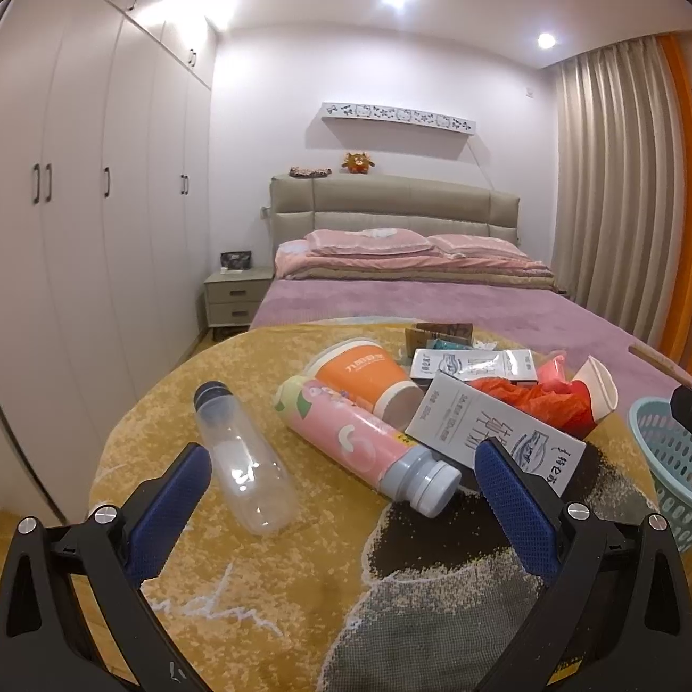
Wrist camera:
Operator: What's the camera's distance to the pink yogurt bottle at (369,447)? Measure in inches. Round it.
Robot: 9 in.
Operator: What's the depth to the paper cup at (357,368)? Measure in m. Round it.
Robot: 0.33 m.
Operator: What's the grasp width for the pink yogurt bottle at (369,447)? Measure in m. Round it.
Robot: 0.05 m.
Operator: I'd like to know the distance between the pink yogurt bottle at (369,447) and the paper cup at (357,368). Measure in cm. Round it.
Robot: 11 cm.
